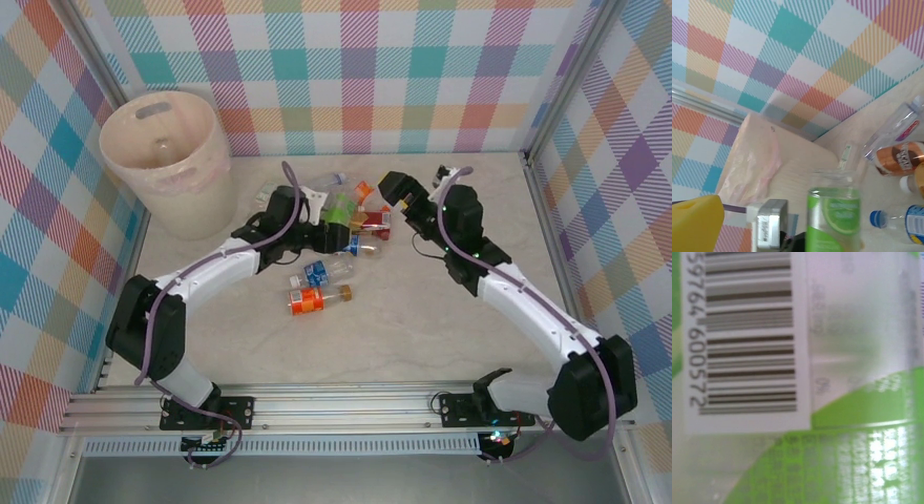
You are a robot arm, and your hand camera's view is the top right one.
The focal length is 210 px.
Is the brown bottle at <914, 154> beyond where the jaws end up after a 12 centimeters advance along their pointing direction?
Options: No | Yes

Yes

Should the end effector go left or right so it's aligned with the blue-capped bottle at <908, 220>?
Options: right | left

right

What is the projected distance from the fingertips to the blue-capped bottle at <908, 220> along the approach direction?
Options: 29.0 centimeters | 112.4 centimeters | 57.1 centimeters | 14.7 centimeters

14.7 centimeters

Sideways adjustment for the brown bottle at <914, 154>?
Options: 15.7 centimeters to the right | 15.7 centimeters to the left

15.7 centimeters to the right

